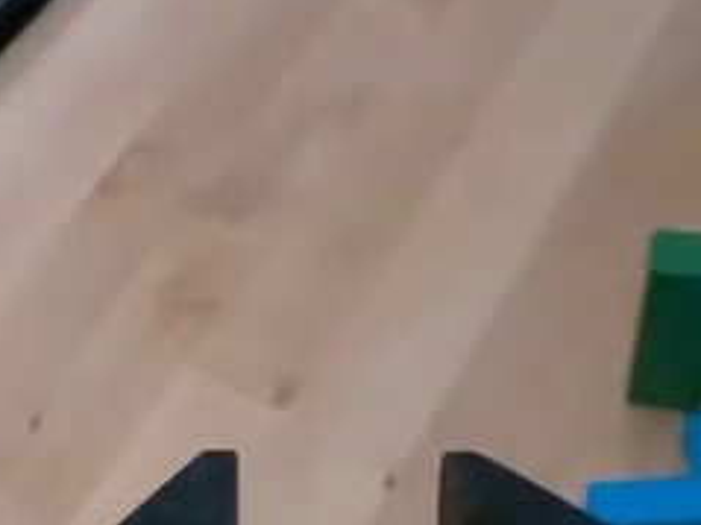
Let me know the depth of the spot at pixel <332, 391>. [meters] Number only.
0.339
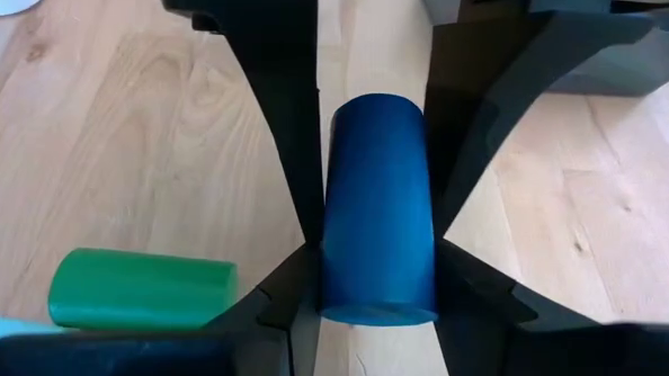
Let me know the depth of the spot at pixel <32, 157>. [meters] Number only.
0.176
